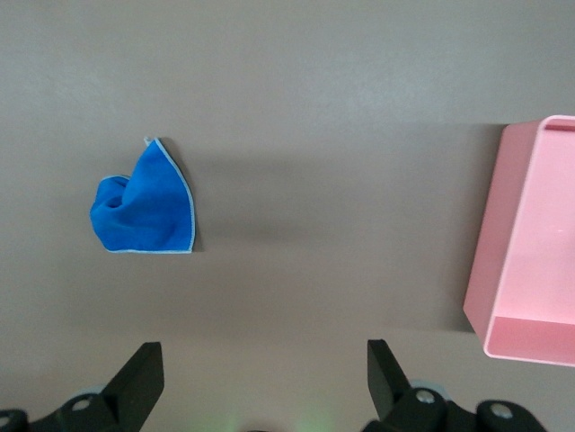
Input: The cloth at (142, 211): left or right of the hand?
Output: For the cloth at (142, 211), it's left.
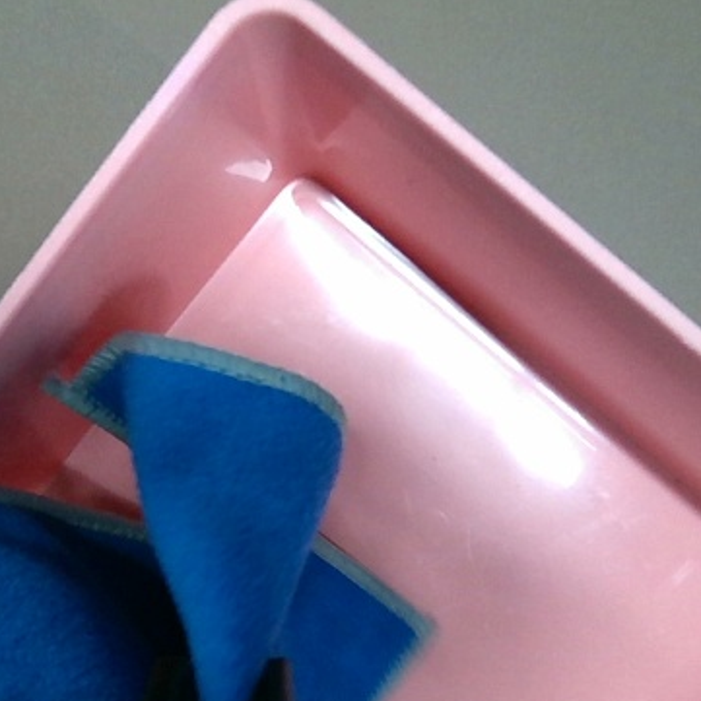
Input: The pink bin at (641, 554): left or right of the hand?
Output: For the pink bin at (641, 554), it's right.
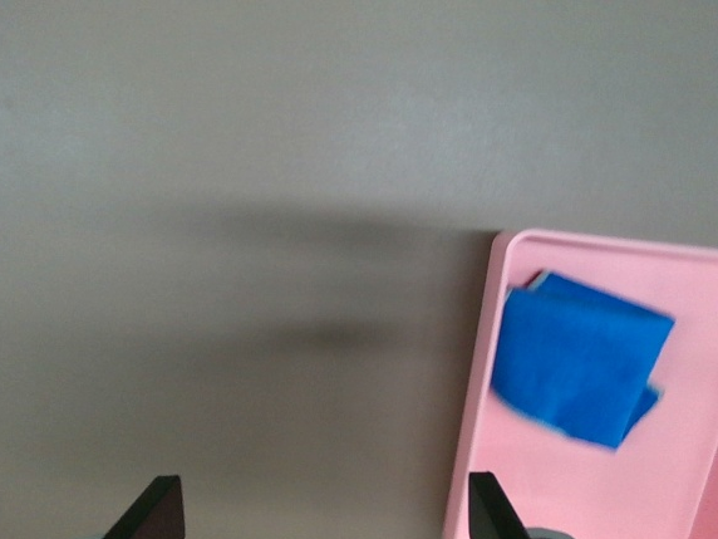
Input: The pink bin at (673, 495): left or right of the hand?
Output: For the pink bin at (673, 495), it's right.
